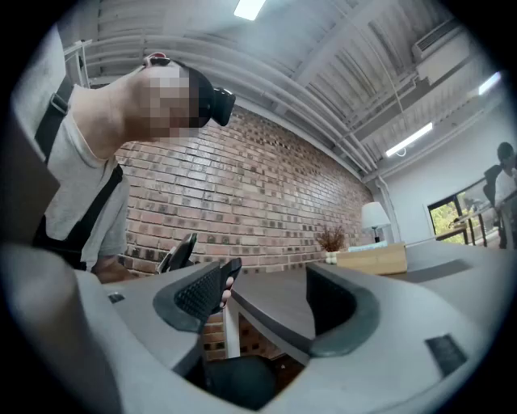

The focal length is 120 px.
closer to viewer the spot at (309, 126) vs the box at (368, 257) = the box at (368, 257)
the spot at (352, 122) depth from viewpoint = 5.3 feet
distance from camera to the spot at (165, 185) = 1.9 feet
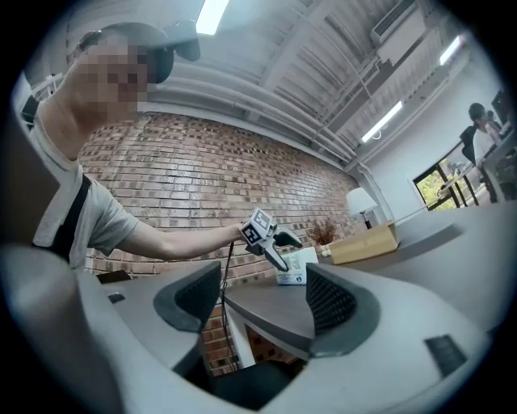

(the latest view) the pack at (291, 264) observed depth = 1.0 feet
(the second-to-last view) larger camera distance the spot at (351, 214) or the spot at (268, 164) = the spot at (351, 214)
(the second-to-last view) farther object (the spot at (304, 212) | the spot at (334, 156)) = the spot at (334, 156)
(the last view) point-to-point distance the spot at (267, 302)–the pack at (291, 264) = 0.4 feet
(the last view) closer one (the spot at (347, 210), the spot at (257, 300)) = the spot at (257, 300)
